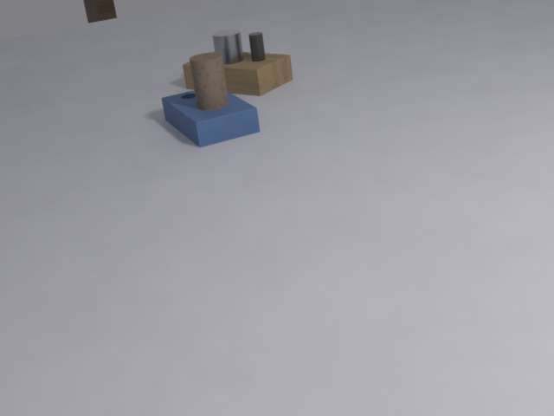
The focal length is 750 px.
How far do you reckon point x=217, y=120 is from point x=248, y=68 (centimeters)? ~11.7 centimeters
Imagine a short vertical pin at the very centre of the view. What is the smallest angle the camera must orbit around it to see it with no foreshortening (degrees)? ~25°
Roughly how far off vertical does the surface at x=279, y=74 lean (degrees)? ~0°
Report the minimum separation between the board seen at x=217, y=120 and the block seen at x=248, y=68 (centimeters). ~3.4 centimeters
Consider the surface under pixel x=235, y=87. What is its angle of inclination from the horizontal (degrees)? ~90°
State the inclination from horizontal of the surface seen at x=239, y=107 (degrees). ~2°
